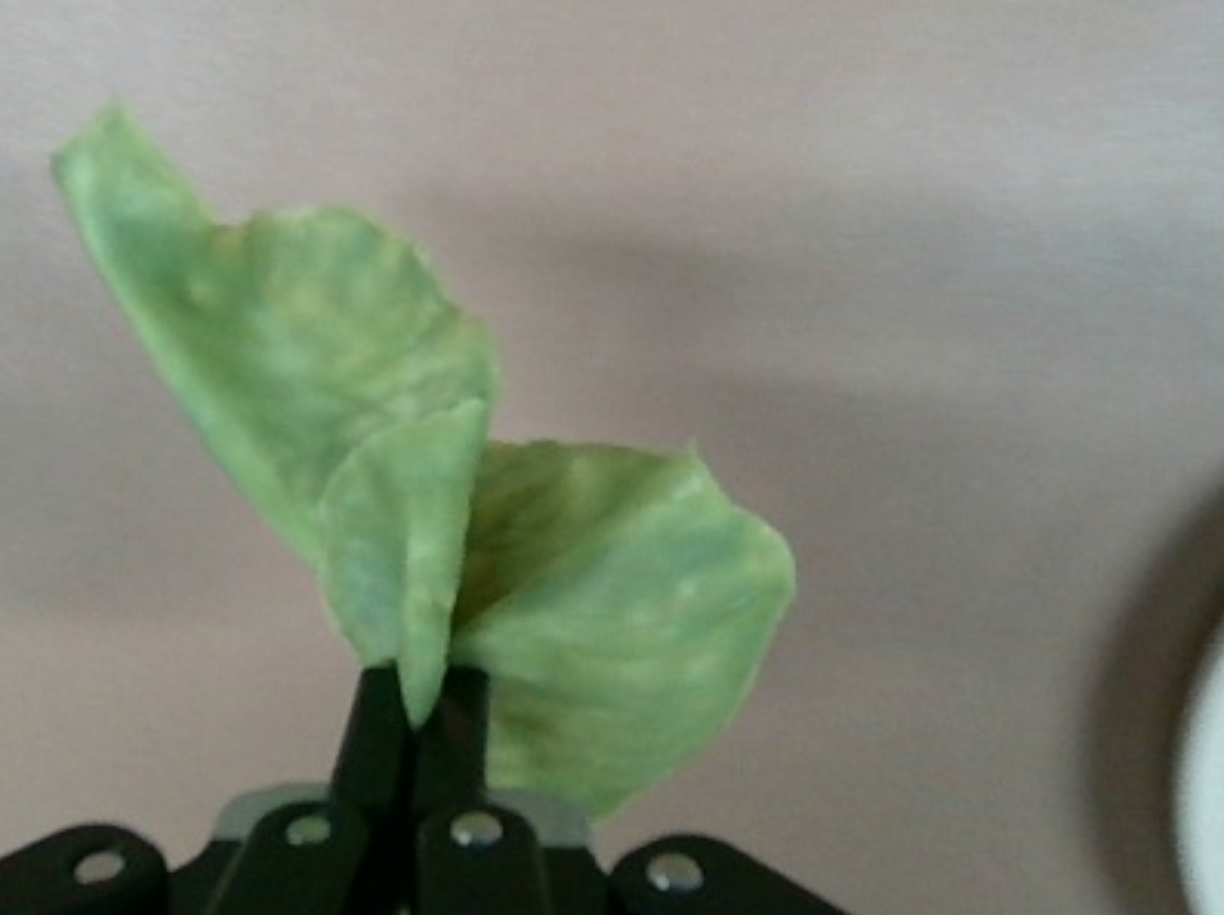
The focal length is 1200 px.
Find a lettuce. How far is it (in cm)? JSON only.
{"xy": [593, 574], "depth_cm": 15.9}
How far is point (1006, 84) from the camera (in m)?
0.302
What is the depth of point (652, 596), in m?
0.160
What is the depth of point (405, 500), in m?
0.150
